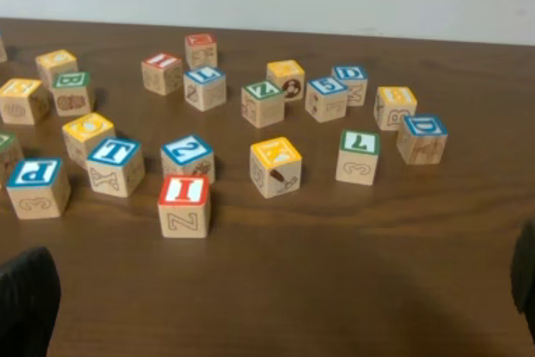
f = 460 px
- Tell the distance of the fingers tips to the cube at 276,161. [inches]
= 9.2
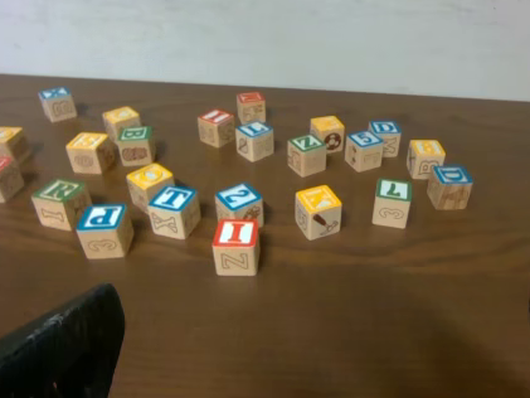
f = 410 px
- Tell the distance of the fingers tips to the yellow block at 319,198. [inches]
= 9.6
